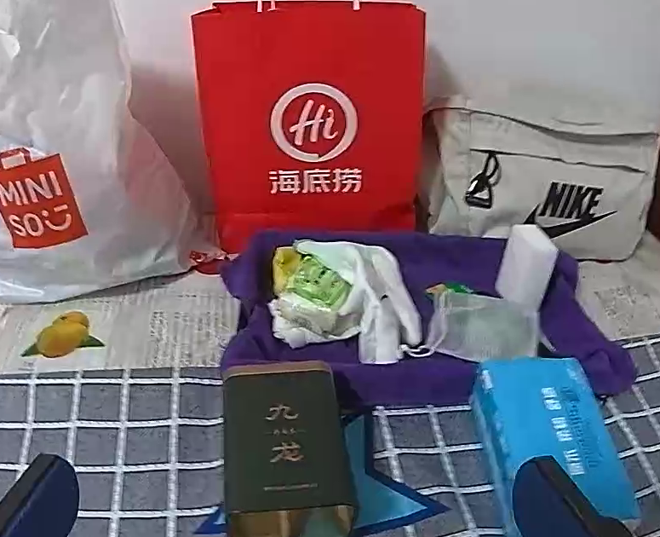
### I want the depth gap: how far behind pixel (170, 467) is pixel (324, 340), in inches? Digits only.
4.2

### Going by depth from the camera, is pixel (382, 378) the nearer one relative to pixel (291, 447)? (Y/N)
N

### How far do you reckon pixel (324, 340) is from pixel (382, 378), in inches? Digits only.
3.0

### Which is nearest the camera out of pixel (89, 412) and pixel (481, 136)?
pixel (89, 412)

